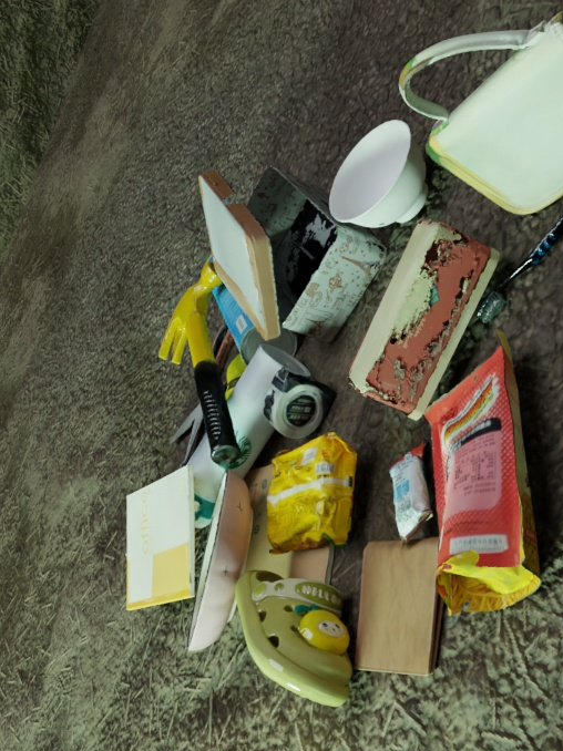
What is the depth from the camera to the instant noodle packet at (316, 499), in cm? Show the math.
Opposite edges: (313, 438), (313, 548)
True size parallel to the image plane ≈ 10.8 cm
Apparent size = 548 - 438 = 110 px
Focal length ≈ 1020 px
Distance from the camera = focal length × true size / apparent size = 1020 × 10.8 / 110 = 100.1 cm
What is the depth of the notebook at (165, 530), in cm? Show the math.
Opposite edges: (160, 478), (160, 604)
True size parallel to the image plane ≈ 14.7 cm
Apparent size = 604 - 478 = 126 px
Distance from the camera = focal length × true size / apparent size = 1020 × 14.7 / 126 = 119.0 cm
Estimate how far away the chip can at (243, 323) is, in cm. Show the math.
Opposite edges: (211, 291), (294, 353)
True size parallel to the image plane ≈ 12.7 cm
Apparent size = √((294 - 211)² + (353 - 291)²) = 104 px
Distance from the camera = focal length × true size / apparent size = 1020 × 12.7 / 104 = 124.6 cm
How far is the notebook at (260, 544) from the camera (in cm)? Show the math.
Opposite edges: (270, 465), (271, 573)
True size parallel to the image plane ≈ 11.5 cm
Apparent size = √((271 - 270)² + (573 - 465)²) = 108 px
Distance from the camera = focal length × true size / apparent size = 1020 × 11.5 / 108 = 108.6 cm
